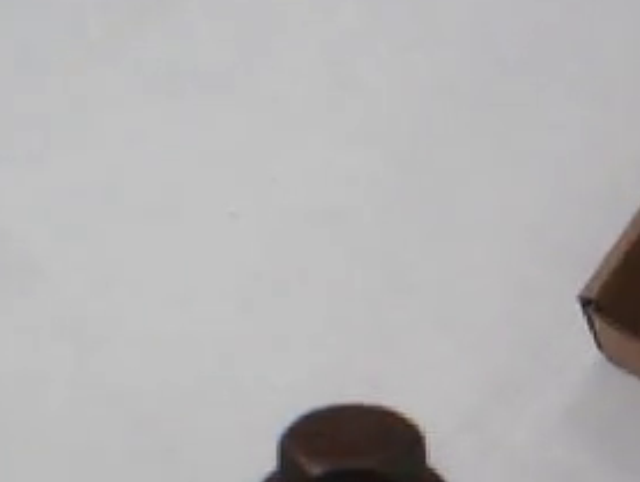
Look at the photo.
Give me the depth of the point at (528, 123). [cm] 43.1 cm.
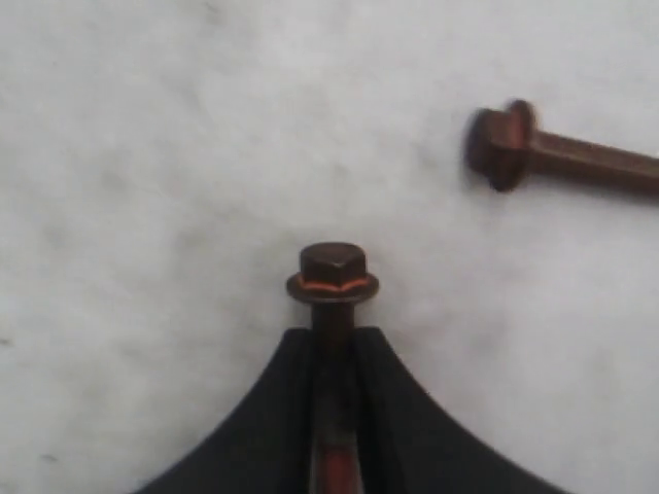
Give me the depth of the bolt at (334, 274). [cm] 10.3 cm.
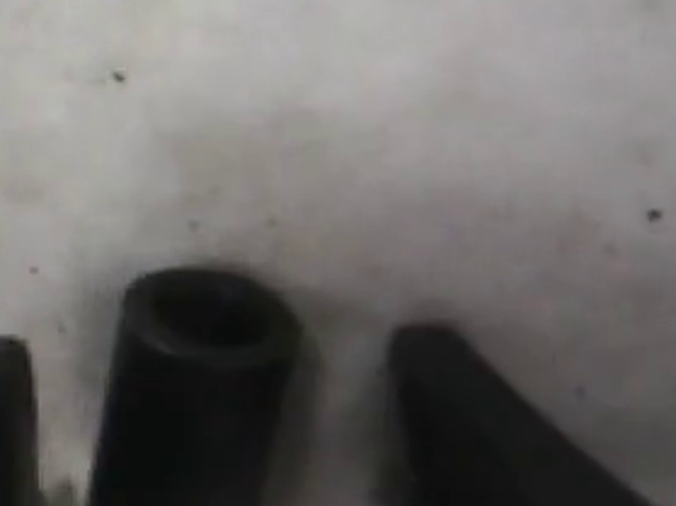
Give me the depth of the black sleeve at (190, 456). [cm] 12.0 cm.
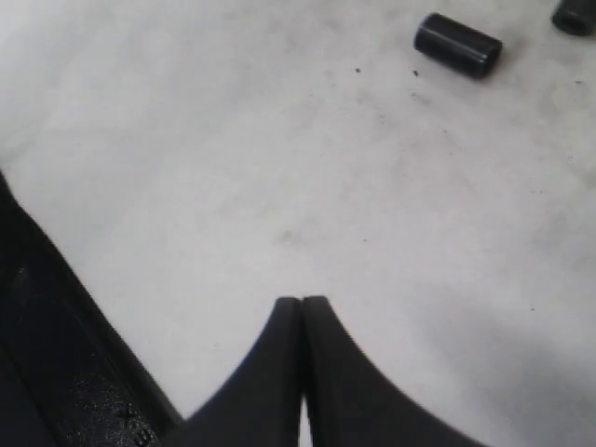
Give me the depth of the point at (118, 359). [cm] 27.3 cm.
